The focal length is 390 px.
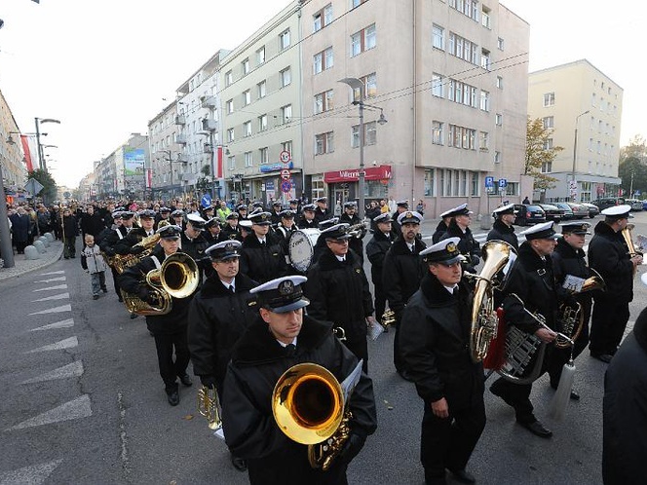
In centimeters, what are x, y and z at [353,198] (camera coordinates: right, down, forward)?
(233, -348, 3052)

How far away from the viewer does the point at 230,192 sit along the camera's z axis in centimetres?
4766

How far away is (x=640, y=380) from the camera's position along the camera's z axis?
5.28 ft

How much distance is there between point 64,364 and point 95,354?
437 millimetres

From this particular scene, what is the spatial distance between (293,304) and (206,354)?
1.65m

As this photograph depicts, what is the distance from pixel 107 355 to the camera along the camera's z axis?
608cm

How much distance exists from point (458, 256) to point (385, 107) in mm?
26756

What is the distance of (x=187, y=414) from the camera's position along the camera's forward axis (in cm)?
441

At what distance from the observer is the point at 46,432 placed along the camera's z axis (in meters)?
4.14

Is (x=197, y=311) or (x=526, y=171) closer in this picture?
(x=197, y=311)

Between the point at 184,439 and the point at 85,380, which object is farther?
the point at 85,380

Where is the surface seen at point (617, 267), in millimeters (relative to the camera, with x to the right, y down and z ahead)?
(3723, 315, 4939)

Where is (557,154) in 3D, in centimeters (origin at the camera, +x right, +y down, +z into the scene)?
(3176, -1195, 5280)

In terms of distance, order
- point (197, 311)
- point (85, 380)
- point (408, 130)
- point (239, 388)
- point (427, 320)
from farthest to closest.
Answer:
1. point (408, 130)
2. point (85, 380)
3. point (197, 311)
4. point (427, 320)
5. point (239, 388)

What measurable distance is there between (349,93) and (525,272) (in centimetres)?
2867

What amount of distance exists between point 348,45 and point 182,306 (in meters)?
29.9

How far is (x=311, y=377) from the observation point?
77.5 inches

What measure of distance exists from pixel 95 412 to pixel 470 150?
3339 centimetres

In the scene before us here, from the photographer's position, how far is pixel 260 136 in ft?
132

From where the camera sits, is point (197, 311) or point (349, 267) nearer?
point (197, 311)

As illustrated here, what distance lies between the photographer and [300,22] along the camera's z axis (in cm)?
3346

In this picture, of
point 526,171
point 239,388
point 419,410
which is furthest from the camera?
point 526,171

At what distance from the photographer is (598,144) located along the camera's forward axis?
5736cm
